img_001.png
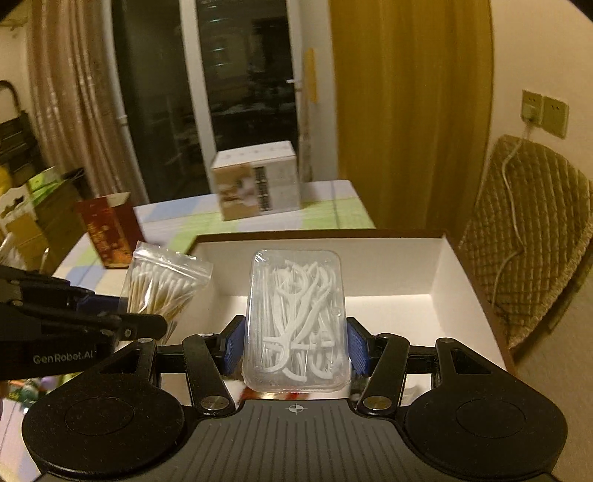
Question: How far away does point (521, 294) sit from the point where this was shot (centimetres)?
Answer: 53.1 centimeters

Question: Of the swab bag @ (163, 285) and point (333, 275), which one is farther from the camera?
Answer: the swab bag @ (163, 285)

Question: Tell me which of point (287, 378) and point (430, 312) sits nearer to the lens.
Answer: point (287, 378)

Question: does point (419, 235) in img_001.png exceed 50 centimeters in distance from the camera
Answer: no

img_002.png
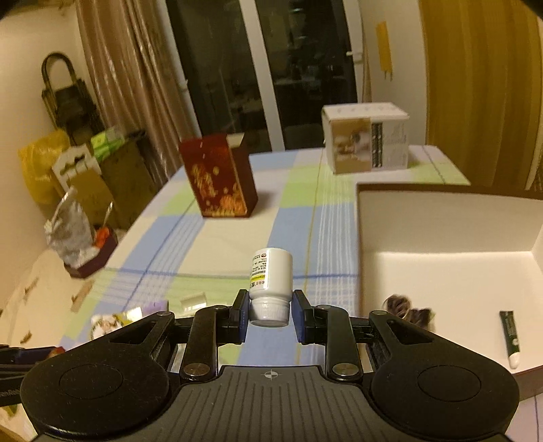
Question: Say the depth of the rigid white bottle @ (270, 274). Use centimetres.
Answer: 14.2 centimeters

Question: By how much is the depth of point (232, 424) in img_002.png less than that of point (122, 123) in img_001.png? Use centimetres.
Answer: 146.2 centimeters

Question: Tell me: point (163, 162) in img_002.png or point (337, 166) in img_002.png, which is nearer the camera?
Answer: point (337, 166) in img_002.png

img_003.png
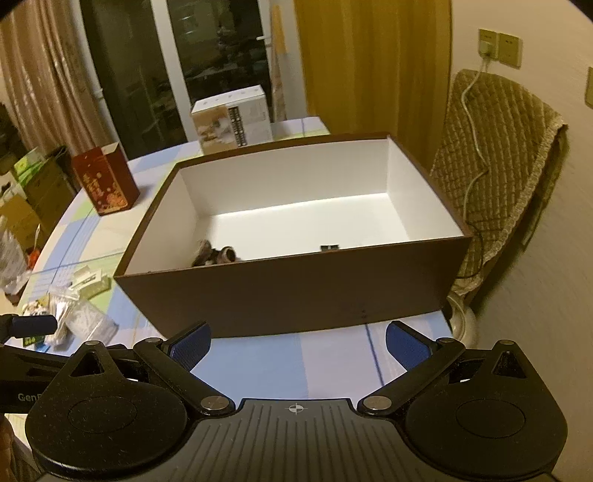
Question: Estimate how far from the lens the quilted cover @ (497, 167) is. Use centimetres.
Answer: 56.0 centimeters

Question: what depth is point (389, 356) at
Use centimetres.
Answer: 27.5 centimeters

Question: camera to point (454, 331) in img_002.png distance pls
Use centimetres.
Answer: 23.5 centimeters

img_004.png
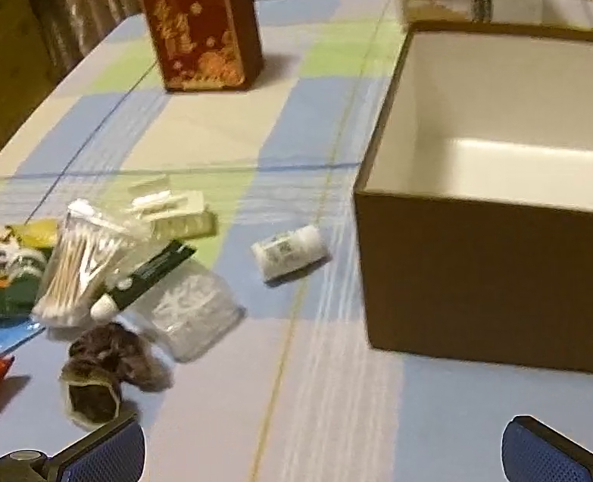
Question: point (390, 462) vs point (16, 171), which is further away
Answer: point (16, 171)

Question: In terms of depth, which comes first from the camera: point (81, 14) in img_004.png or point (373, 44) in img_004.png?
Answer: point (373, 44) in img_004.png

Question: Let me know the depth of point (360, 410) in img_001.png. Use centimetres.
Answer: 5.7 centimeters

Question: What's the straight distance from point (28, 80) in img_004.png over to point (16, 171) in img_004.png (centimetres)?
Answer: 102.8 centimeters

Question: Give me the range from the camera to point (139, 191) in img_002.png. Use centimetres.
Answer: 132.3 centimeters

